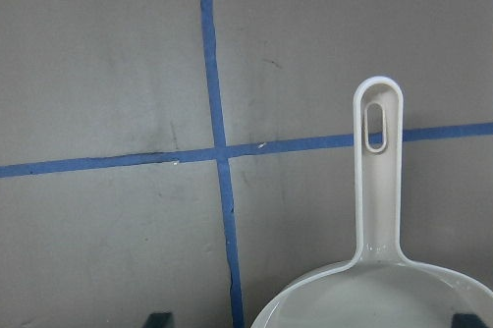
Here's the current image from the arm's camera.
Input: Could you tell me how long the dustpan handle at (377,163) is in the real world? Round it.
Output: around 6 inches
